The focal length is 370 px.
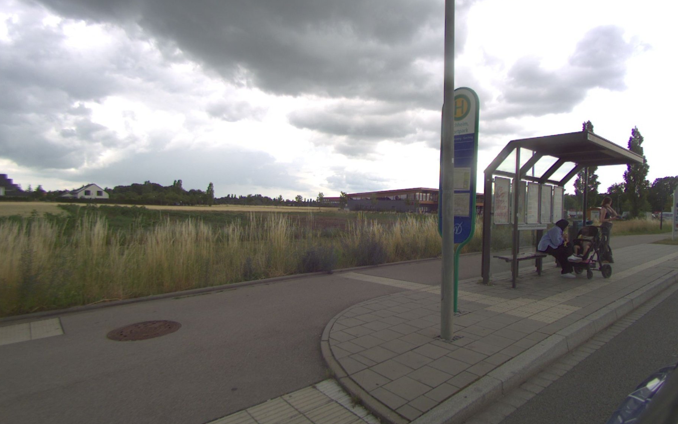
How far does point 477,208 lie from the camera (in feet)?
16.0

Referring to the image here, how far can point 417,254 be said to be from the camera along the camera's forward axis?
10.7 m

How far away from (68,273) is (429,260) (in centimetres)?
816

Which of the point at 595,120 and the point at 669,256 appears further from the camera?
the point at 595,120

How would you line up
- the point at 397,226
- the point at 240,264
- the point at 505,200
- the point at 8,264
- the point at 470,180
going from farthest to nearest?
the point at 397,226 > the point at 240,264 > the point at 505,200 > the point at 8,264 > the point at 470,180

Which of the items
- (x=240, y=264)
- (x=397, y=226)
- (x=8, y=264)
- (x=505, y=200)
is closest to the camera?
(x=8, y=264)

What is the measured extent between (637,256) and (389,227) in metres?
7.71

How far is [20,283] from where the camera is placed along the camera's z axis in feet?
17.1

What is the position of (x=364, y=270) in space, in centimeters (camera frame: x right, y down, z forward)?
(57, 128, 854)

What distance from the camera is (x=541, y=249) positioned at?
818 centimetres

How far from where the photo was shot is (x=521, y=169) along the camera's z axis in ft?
21.7

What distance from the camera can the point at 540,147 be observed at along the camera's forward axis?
7.41 meters

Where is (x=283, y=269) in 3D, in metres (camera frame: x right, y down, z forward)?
(-1.24, 1.24, 8.33)

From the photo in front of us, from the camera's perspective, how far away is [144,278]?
6.62 meters

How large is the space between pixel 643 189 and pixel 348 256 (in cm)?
7060

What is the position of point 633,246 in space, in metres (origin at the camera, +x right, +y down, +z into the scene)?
(11.81, 1.31, 14.97)

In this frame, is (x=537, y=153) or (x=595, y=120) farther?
(x=595, y=120)

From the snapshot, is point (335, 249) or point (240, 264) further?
point (335, 249)

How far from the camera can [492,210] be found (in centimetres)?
700

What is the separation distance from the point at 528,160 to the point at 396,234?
150 inches

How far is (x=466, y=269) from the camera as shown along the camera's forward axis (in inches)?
339

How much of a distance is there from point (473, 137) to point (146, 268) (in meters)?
5.81

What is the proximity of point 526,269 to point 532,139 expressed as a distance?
11.8 feet
